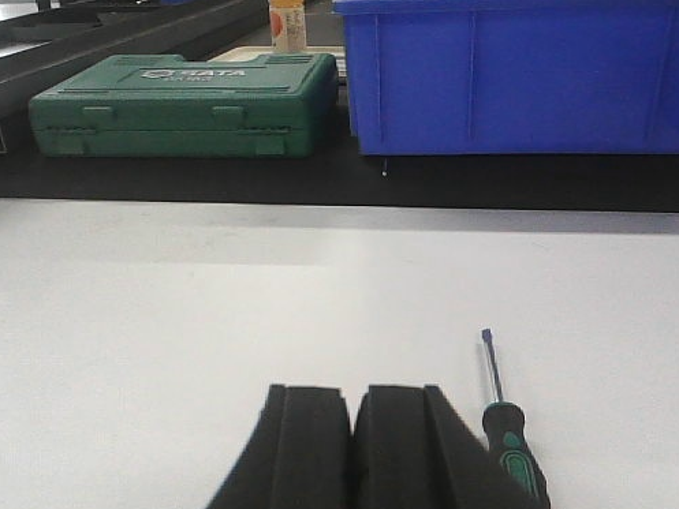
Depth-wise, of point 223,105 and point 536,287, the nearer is point 536,287.
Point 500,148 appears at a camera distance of 0.75 meters.
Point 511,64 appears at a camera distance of 0.71 meters.
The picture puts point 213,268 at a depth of 0.64 meters.
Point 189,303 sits 0.58 meters from the camera.
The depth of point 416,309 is 0.55 meters.
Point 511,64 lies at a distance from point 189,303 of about 0.41 meters.
